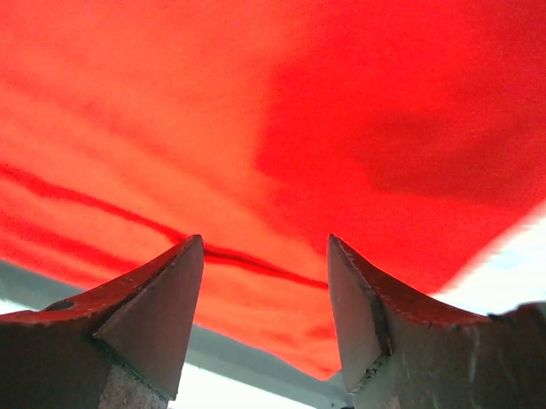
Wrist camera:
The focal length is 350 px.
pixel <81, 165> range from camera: 8.1 inches
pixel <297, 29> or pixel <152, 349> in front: pixel <152, 349>
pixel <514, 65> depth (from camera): 4.6 inches
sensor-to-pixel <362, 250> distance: 8.0 inches
